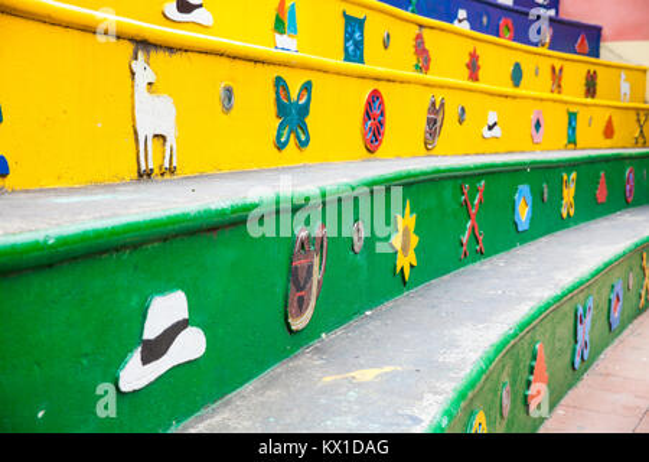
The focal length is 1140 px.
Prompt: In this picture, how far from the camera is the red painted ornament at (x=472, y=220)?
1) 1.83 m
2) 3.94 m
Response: 2

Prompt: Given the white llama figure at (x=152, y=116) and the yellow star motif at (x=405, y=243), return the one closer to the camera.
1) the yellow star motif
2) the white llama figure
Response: 2

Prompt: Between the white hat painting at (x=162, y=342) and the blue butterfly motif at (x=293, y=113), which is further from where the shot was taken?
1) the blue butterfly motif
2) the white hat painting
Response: 1

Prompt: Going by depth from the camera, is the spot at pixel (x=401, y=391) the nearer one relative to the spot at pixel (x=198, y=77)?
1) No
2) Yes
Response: 2

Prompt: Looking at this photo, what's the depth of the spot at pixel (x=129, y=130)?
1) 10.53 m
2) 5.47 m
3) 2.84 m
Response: 3

